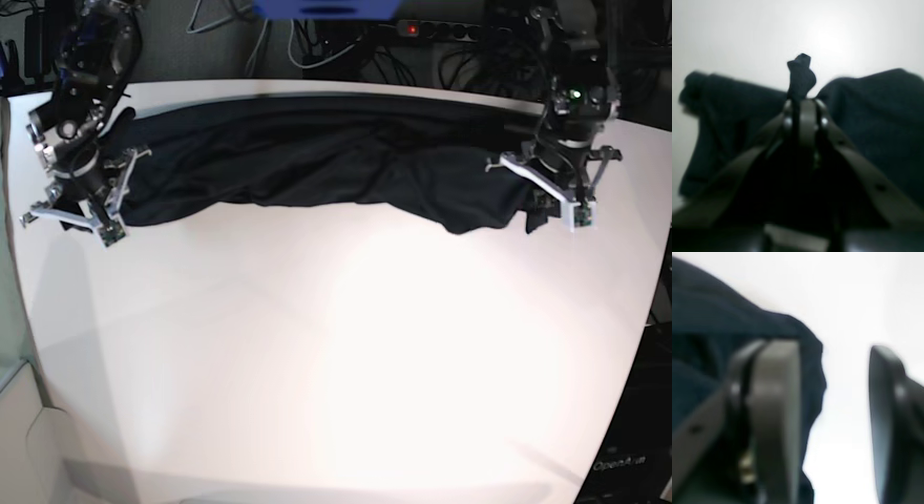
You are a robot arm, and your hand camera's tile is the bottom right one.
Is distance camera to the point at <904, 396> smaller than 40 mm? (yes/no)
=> No
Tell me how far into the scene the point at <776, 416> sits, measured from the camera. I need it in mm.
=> 80 mm
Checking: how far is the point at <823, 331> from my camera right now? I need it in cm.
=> 21.2 cm
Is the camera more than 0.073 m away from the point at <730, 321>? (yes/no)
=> Yes
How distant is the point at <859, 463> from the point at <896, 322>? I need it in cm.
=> 8.8 cm
